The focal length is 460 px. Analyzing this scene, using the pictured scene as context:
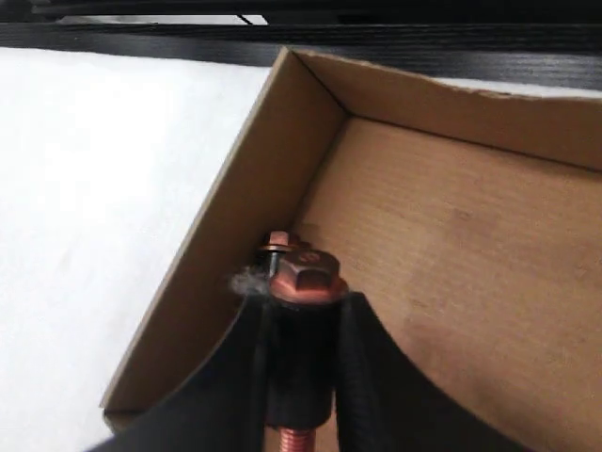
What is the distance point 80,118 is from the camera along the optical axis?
1.116 ft

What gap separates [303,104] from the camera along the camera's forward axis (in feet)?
0.64

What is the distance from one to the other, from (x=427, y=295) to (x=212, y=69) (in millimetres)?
196

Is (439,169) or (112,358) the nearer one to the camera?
(439,169)

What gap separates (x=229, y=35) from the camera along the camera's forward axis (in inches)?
11.92

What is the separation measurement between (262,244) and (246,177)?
3.3cm

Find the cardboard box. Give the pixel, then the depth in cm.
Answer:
(235,245), 19.2 cm

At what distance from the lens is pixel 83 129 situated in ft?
1.09

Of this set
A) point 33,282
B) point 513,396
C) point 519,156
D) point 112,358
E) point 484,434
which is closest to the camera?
point 484,434

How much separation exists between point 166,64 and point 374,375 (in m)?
0.29

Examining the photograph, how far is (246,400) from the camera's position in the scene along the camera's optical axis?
0.236 ft

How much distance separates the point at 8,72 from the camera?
0.43 metres

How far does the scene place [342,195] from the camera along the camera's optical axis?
0.684 feet

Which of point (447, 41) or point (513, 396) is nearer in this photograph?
point (513, 396)

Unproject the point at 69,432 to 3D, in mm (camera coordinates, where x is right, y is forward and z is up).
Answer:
(-120, 236, -115)

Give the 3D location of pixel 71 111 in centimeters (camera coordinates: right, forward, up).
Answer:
(-17.7, 35.0, 7.1)

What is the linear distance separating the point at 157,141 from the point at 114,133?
45 millimetres

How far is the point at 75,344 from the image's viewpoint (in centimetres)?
25.7
